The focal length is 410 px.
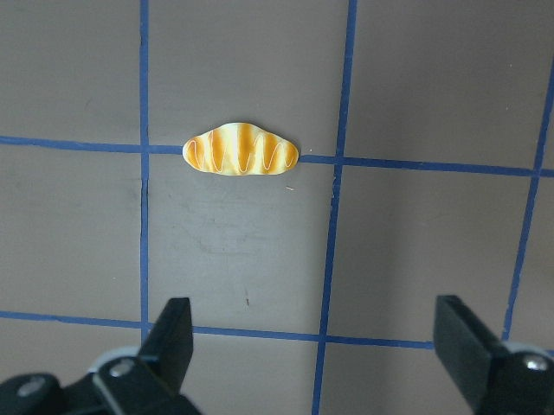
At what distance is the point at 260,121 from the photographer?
493mm

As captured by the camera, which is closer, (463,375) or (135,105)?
(463,375)

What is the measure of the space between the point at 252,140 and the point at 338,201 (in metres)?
0.132

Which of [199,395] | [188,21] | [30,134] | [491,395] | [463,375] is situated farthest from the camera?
[199,395]

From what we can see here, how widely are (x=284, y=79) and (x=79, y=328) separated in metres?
0.433

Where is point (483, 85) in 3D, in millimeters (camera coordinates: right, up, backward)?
(235, 143, -477)

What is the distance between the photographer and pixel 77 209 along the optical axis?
0.521 m

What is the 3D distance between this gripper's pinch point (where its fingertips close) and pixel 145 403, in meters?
0.088

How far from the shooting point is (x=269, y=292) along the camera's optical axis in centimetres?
53.8

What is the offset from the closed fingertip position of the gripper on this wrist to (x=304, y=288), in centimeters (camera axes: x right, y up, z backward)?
(1.5, -7.0, -37.6)

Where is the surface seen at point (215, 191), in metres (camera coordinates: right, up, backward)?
(-0.086, 0.019, -0.512)

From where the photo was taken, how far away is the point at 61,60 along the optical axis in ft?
1.589

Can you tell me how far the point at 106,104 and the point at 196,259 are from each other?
0.224 m

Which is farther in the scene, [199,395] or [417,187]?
[199,395]

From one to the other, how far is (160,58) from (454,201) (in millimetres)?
398

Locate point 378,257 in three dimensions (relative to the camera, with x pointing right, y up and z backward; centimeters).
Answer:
(12.2, -6.6, -52.4)

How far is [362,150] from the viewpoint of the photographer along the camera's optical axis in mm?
496

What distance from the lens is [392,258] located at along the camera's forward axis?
52.3 cm

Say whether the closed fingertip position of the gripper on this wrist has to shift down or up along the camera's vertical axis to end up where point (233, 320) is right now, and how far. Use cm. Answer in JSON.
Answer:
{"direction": "down", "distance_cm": 11.6}

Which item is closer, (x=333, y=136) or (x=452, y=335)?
(x=452, y=335)

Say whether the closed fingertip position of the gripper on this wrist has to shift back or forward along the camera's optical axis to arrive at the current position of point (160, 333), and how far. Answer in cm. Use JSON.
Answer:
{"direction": "back", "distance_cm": 4.4}

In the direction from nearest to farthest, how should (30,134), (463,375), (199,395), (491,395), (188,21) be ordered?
1. (491,395)
2. (463,375)
3. (188,21)
4. (30,134)
5. (199,395)

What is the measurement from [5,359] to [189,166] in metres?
0.387

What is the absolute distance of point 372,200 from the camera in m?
0.509

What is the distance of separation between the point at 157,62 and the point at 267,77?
13.2 cm

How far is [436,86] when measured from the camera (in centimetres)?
47.9

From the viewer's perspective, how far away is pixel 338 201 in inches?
20.09
